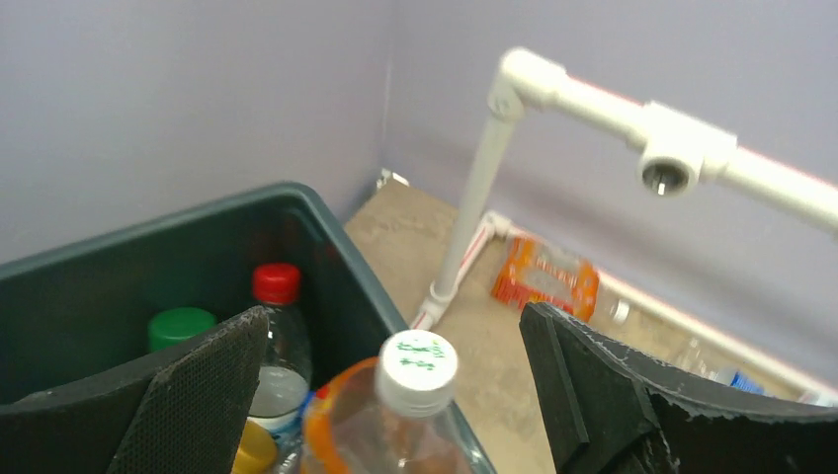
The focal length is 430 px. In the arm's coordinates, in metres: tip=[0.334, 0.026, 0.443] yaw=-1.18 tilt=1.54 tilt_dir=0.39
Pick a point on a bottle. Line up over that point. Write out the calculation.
Bottle: pixel (281, 395)
Going straight down, the gripper lands at: (396, 342)
Error right in the image ≈ -0.070 m
Error up in the image ≈ 0.035 m (measured in the arm's xy plane; from this camera angle, the point appears below the landing spot)
Image right, in the arm's axes = (cos(yaw), sin(yaw)) = (cos(-1.18), sin(-1.18)) = (0.381, -0.925)
Image up, in the arm's axes = (-sin(yaw), cos(yaw)) = (0.925, 0.381)
Move = error right × image right + error up × image up = -0.070 × (0.381, -0.925) + 0.035 × (0.925, 0.381) = (0.006, 0.078) m
Target = tip + move = (0.334, 0.026) + (0.006, 0.078) = (0.340, 0.104) m
Length of the move = √(0.006² + 0.078²) = 0.078 m
Lined up before the move (within 0.02 m)? 0.078 ≥ 0.02, so no
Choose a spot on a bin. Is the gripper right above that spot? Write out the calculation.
Bin: pixel (85, 291)
Going straight down, the gripper lands at: (396, 342)
Error right in the image ≈ -0.178 m
Error up in the image ≈ 0.058 m
Image right, in the arm's axes = (cos(yaw), sin(yaw)) = (cos(-1.18), sin(-1.18)) = (0.381, -0.925)
Image up, in the arm's axes = (-sin(yaw), cos(yaw)) = (0.925, 0.381)
Move = error right × image right + error up × image up = -0.178 × (0.381, -0.925) + 0.058 × (0.925, 0.381) = (-0.014, 0.187) m
Target = tip + move = (0.334, 0.026) + (-0.014, 0.187) = (0.320, 0.213) m
Length of the move = √((-0.014)² + 0.187²) = 0.188 m
Lined up (within 0.02 m)? 0.188 ≥ 0.02, so no
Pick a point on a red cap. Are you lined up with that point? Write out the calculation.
Red cap: pixel (275, 276)
Going straight down, the gripper lands at: (396, 342)
Error right in the image ≈ -0.080 m
Error up in the image ≈ 0.097 m
Image right, in the arm's axes = (cos(yaw), sin(yaw)) = (cos(-1.18), sin(-1.18)) = (0.381, -0.925)
Image up, in the arm's axes = (-sin(yaw), cos(yaw)) = (0.925, 0.381)
Move = error right × image right + error up × image up = -0.080 × (0.381, -0.925) + 0.097 × (0.925, 0.381) = (0.059, 0.111) m
Target = tip + move = (0.334, 0.026) + (0.059, 0.111) = (0.393, 0.137) m
Length of the move = √(0.059² + 0.111²) = 0.126 m
Lined up (within 0.02 m)? 0.126 ≥ 0.02, so no
